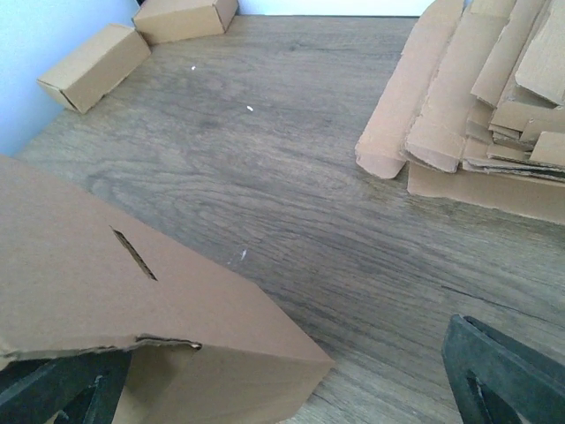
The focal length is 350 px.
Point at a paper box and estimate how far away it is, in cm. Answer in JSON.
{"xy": [163, 21], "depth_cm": 64.5}
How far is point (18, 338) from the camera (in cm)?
6.1
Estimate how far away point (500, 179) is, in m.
0.318
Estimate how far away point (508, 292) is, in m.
0.275
